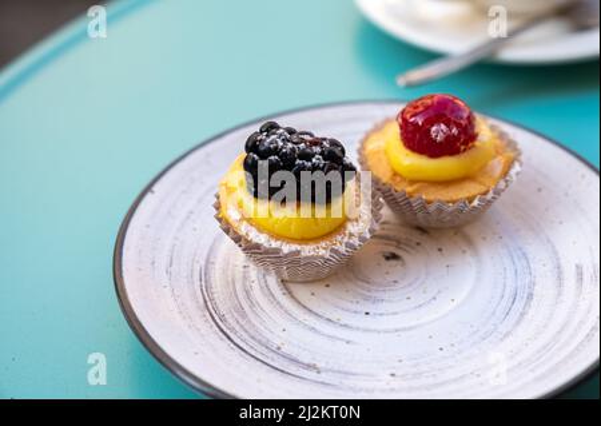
gripper opening for the red cherry = 2 cm
farther from camera (the blackberry vs the spoon handle) = The spoon handle
real distance the white paper liner near 305,253 to the red cherry near 437,126 = 6 cm
